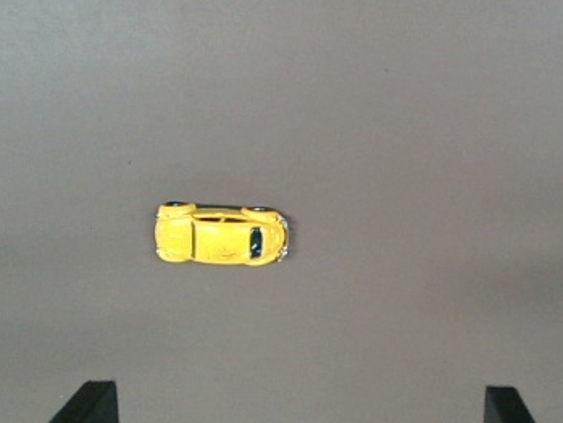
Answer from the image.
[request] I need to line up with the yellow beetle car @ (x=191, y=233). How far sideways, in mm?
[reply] Something like 111 mm to the left.
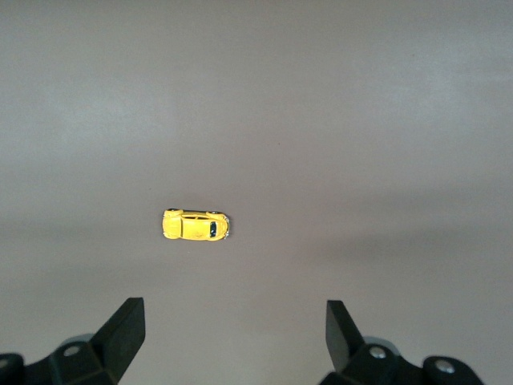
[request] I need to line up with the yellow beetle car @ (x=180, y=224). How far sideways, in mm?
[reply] Something like 110 mm to the left.
